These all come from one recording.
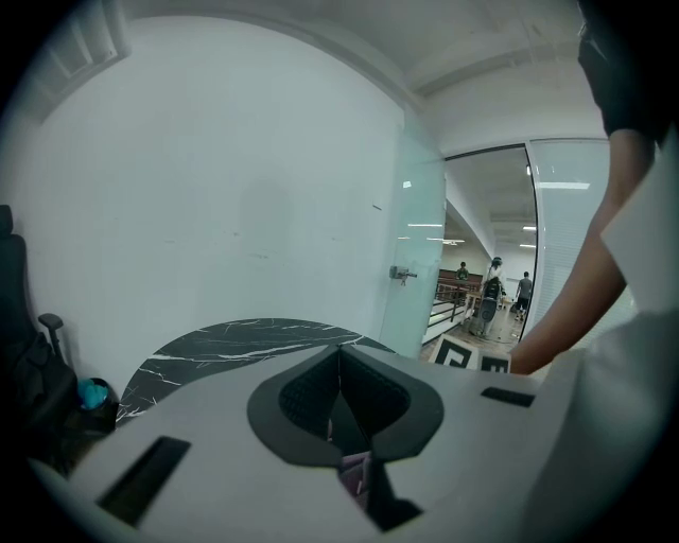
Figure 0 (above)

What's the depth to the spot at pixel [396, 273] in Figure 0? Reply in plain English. The distance from the camera to the spot at pixel [396, 273] in Figure 0 comes out to 91.6 centimeters.
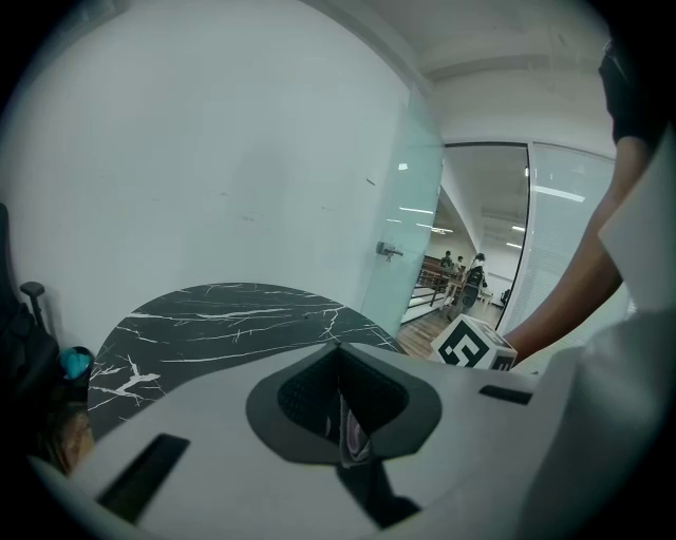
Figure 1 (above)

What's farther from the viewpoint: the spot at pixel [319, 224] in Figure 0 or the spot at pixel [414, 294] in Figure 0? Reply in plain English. Of the spot at pixel [319, 224] in Figure 0 and the spot at pixel [414, 294] in Figure 0, the one farther from the camera is the spot at pixel [414, 294] in Figure 0.
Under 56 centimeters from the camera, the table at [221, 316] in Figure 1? yes
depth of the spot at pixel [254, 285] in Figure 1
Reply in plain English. The spot at pixel [254, 285] in Figure 1 sits 66.0 centimeters from the camera.
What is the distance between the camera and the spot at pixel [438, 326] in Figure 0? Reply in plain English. The spot at pixel [438, 326] in Figure 0 lies at roughly 272.0 centimeters from the camera.
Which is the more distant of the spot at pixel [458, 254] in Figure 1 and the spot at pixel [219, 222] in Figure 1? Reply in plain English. Of the two, the spot at pixel [458, 254] in Figure 1 and the spot at pixel [219, 222] in Figure 1, the farther is the spot at pixel [458, 254] in Figure 1.
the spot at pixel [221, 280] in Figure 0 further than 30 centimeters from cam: yes
